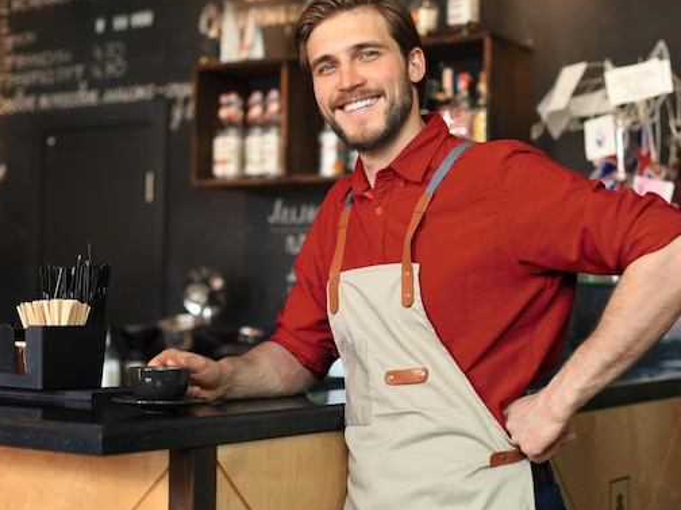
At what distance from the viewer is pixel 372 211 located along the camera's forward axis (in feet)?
7.07

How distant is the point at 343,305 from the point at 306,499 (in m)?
0.34

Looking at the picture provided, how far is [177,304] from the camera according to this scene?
522cm

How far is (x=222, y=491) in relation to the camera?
1.86 meters

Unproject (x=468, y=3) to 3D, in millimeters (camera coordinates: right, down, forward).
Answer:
(440, -869, 4077)

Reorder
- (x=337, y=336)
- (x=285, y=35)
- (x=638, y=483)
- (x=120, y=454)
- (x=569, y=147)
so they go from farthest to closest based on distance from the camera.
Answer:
(x=285, y=35)
(x=569, y=147)
(x=638, y=483)
(x=337, y=336)
(x=120, y=454)

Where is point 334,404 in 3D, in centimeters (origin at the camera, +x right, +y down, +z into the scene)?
(-1, 27, 216)

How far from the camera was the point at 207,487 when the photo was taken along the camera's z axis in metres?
1.82

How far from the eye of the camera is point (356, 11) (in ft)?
7.24

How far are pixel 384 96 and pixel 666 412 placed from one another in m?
1.36

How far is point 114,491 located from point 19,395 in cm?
32

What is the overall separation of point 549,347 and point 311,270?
54 centimetres

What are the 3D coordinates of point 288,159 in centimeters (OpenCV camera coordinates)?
(-20, -36, 446)

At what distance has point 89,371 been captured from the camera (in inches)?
84.0

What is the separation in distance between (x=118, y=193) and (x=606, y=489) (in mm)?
3258

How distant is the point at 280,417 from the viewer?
6.54 feet

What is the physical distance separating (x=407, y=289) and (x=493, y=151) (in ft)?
0.94

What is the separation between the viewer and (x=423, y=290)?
78.9 inches

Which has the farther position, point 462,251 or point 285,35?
point 285,35

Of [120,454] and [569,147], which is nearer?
[120,454]

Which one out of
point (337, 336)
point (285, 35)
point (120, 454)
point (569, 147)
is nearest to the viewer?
point (120, 454)

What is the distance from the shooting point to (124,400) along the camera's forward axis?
2.08 metres

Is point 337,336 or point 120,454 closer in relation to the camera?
point 120,454
